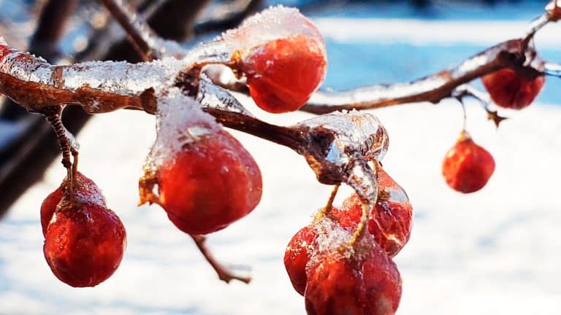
**How far is it from the point at (131, 90) over to the glossy red fruit @ (209, 184), in millimeters?**
17mm.

**I want to know how far the point at (232, 41) is from the crabapple @ (83, 238). Use millimeters.**
40mm.

**From the viewpoint of this shot, is the crabapple @ (83, 238) under 72mm away? Return a boolean.**
False

**Compute the depth of the glossy red fruit @ (209, 184) in camera coordinates. Use millimeters.**
116mm.

**Quick one: depth of the point at (36, 100), in millimeters?**
136mm.

**please estimate depth for the point at (232, 41)
Use millimeters.**
124mm.

**How far back from the point at (131, 90) is the point at (91, 206) along the optical axis, in millimeters?**
26mm.

